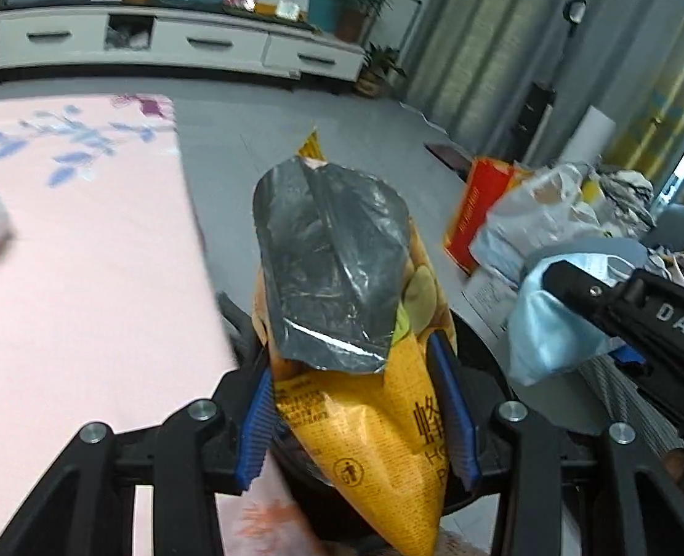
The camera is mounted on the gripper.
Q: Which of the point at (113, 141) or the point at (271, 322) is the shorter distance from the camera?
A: Looks like the point at (271, 322).
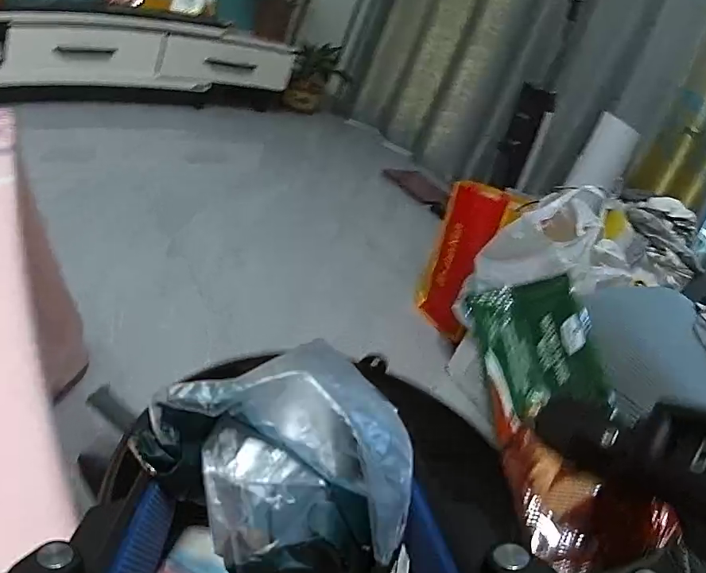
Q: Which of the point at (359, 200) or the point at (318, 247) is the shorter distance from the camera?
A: Looks like the point at (318, 247).
